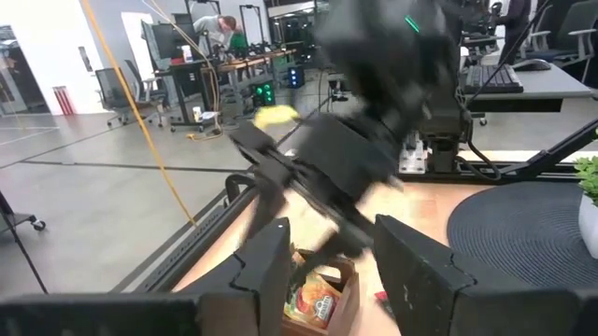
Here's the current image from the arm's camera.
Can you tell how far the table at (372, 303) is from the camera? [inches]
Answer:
roughly 13.8 in
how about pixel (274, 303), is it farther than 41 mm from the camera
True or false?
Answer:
true
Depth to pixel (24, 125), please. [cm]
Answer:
roughly 529.8 cm
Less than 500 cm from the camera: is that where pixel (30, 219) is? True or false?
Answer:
true
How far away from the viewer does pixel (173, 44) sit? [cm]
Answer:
roughly 401.3 cm
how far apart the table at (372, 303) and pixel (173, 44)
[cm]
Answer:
roughly 447.7 cm
